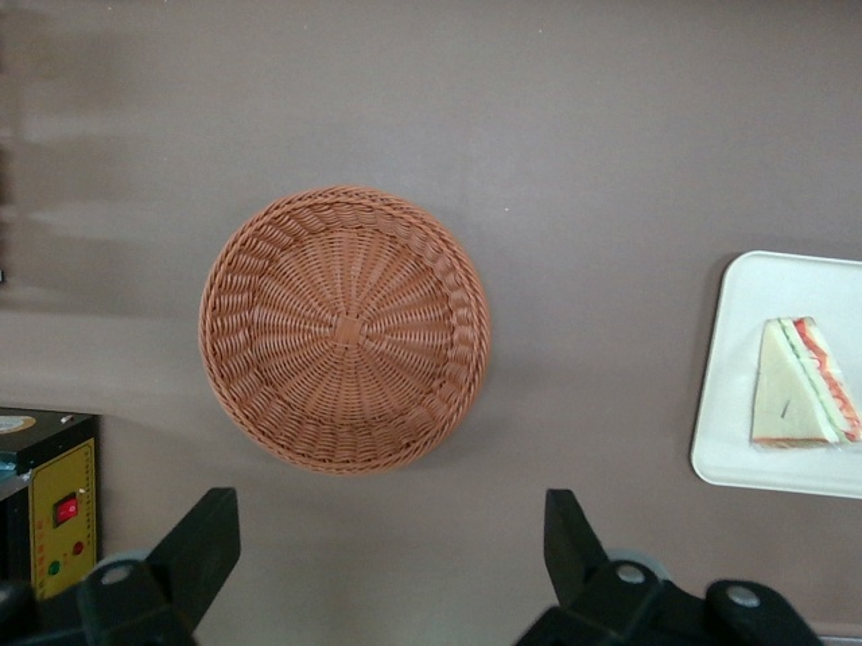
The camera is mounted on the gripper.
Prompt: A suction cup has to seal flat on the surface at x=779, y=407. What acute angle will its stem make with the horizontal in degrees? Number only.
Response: 8

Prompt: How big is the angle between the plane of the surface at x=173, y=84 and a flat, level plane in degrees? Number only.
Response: 0

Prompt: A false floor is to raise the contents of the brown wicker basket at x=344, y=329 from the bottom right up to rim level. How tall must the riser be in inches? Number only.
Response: 2

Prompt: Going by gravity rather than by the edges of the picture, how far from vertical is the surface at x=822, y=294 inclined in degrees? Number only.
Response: 89

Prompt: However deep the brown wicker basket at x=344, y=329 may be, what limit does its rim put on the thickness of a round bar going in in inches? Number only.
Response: 11

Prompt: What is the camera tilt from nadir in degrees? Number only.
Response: 7

